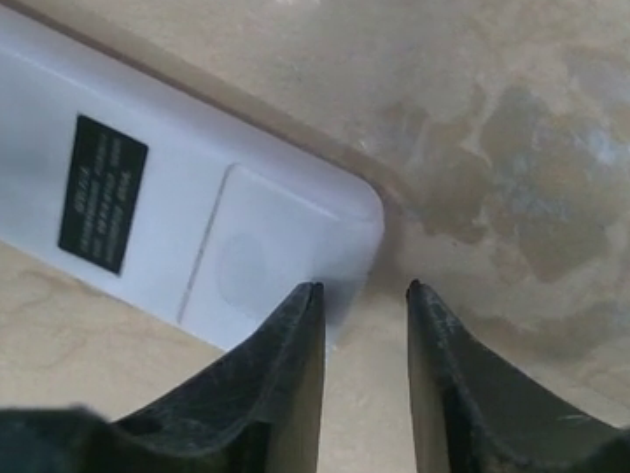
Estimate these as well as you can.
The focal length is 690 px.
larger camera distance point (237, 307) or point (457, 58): Point (237, 307)
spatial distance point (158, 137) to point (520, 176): 7.6 centimetres
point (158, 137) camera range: 14.5 centimetres
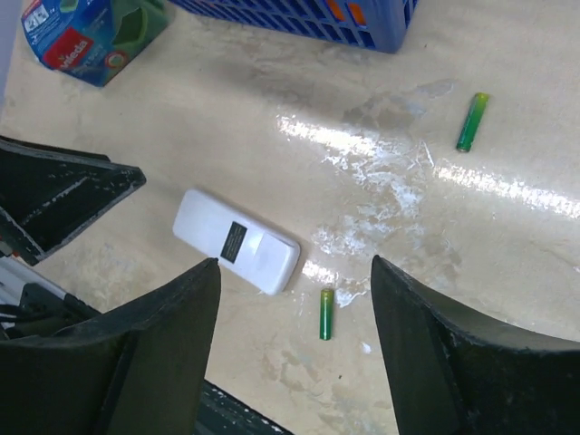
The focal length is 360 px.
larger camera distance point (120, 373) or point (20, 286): Point (20, 286)
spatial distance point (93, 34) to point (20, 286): 35.4 centimetres
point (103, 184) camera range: 22.8 centimetres
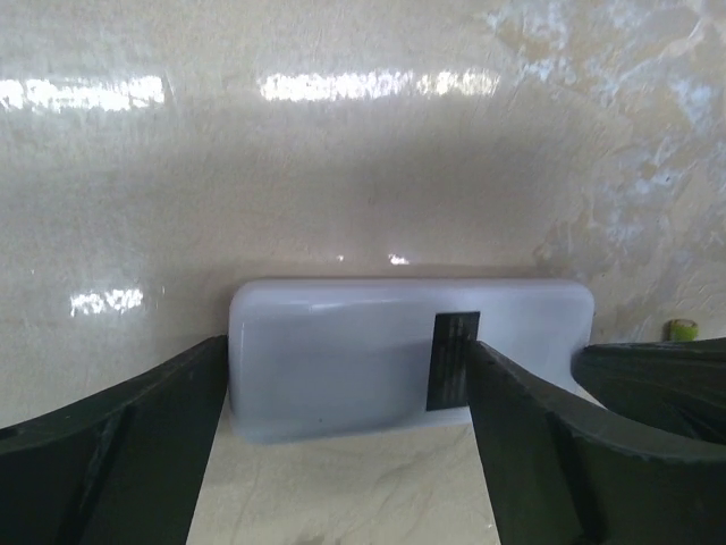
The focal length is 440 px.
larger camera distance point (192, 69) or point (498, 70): Point (498, 70)
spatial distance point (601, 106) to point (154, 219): 16.1 centimetres
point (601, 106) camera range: 16.3 centimetres
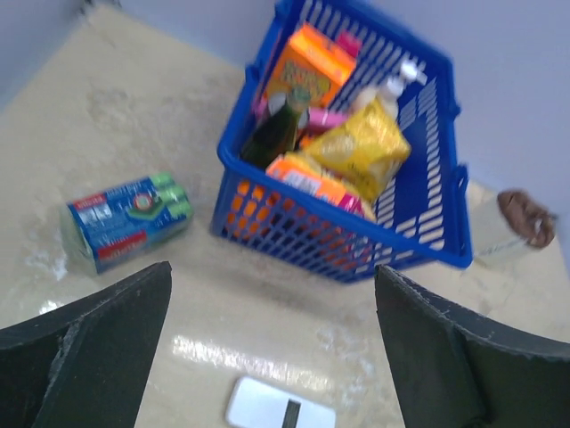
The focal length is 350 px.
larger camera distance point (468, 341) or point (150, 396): Point (150, 396)
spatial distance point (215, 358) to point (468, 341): 39.2 centimetres
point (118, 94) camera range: 52.2 centimetres
